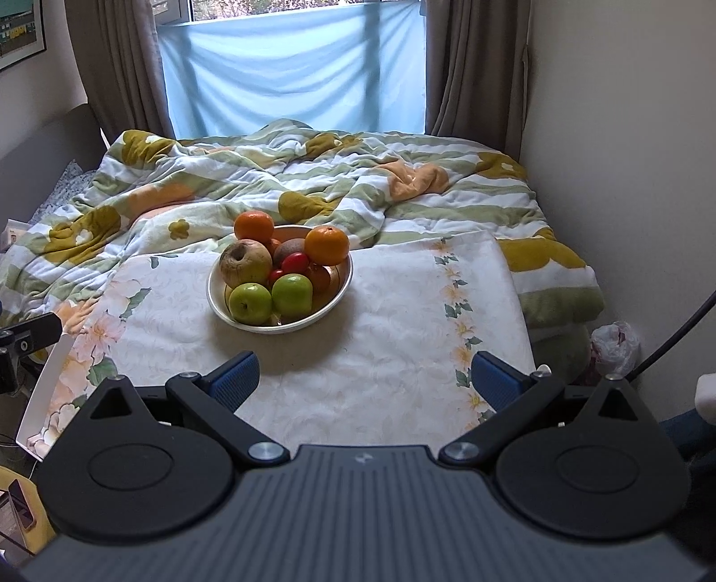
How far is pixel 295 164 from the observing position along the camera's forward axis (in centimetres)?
113.0

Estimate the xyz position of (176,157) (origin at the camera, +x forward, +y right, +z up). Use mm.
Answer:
(961, -631, 401)

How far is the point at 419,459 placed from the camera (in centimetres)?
5.5

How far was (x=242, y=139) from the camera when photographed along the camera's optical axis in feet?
4.06

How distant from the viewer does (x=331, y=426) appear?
12.15 inches

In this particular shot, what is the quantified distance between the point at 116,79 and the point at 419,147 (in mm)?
1451

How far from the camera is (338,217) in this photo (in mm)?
756

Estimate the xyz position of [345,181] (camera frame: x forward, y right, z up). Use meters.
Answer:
(0.979, -0.050, 0.282)

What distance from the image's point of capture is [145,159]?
0.97 m

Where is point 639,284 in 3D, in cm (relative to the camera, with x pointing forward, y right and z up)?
(61.2, 68.3, -2.3)

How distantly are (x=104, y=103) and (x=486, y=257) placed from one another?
1815mm

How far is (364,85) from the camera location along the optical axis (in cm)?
137.5

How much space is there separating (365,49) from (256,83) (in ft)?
1.77

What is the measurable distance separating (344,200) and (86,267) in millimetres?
813

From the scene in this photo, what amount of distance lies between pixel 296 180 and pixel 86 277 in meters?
0.74

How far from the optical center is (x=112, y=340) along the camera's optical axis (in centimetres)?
37.5

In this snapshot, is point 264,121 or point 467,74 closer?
point 467,74

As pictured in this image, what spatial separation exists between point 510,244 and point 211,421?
0.70 meters

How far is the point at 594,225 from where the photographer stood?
0.81 m

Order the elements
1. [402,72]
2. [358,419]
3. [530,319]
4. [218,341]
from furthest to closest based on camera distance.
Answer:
[402,72], [530,319], [218,341], [358,419]

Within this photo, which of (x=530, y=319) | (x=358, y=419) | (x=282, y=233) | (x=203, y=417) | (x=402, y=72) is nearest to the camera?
(x=203, y=417)

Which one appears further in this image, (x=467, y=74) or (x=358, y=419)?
(x=467, y=74)

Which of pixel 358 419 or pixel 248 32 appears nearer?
pixel 358 419
